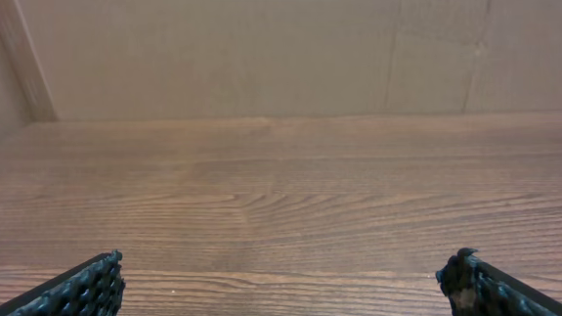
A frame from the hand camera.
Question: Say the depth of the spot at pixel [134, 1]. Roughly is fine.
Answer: 0.54 m

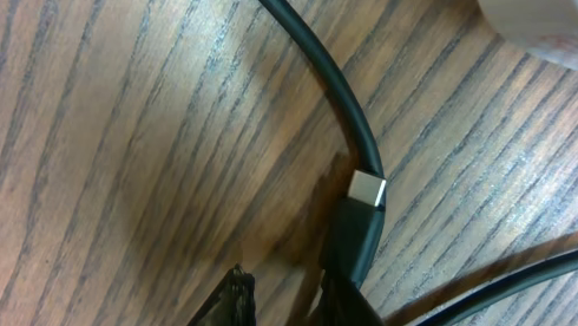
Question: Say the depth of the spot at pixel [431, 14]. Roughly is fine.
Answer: 0.09 m

